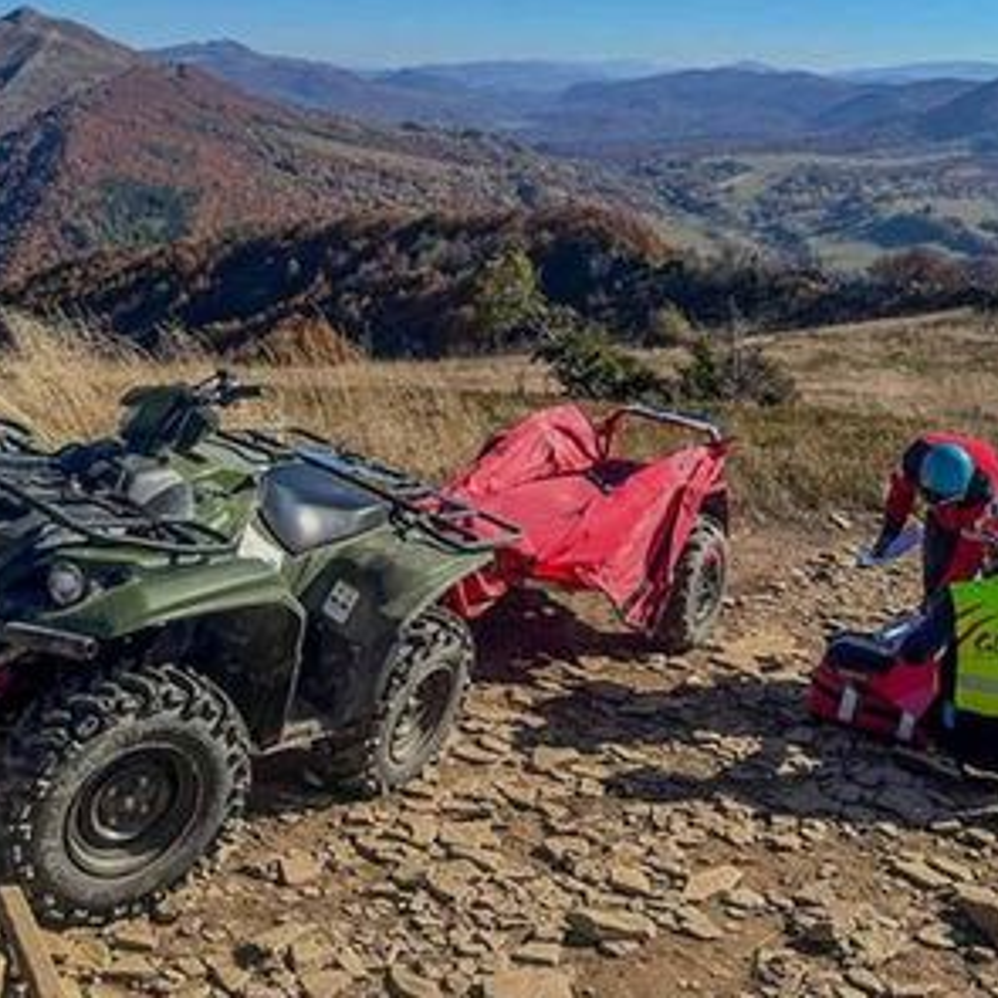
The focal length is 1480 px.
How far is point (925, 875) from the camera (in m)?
5.223
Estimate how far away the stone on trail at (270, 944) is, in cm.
441.4
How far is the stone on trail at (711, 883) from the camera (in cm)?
507.6
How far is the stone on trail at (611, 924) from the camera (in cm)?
469.9
